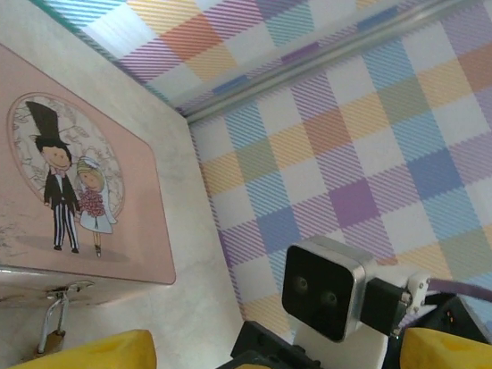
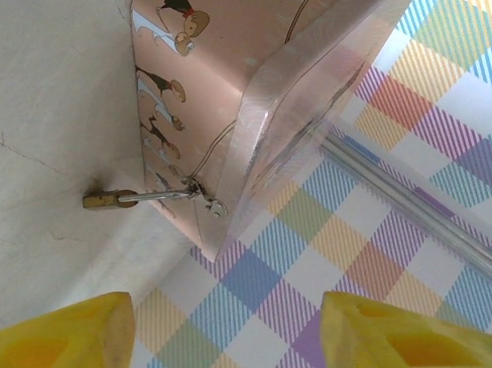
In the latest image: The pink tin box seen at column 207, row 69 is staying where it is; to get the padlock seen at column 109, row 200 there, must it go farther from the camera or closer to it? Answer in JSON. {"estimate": "closer"}
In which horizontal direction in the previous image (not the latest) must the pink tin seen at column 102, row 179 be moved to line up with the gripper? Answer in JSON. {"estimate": "right"}
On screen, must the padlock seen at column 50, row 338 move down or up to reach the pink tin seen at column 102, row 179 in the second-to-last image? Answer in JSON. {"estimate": "up"}
